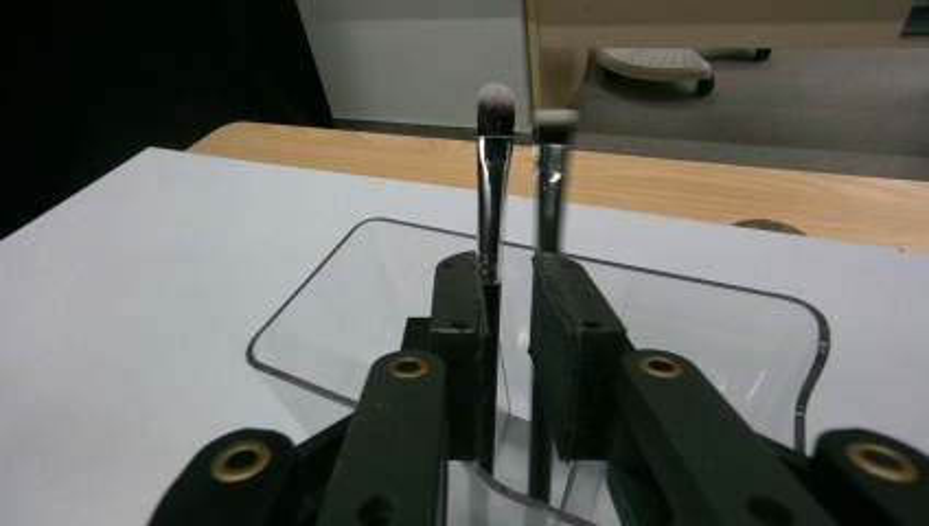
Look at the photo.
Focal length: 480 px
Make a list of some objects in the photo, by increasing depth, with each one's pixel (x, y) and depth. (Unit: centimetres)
1. clear plastic container: [765, 351], 11.7 cm
2. white chair base: [669, 64], 155.9 cm

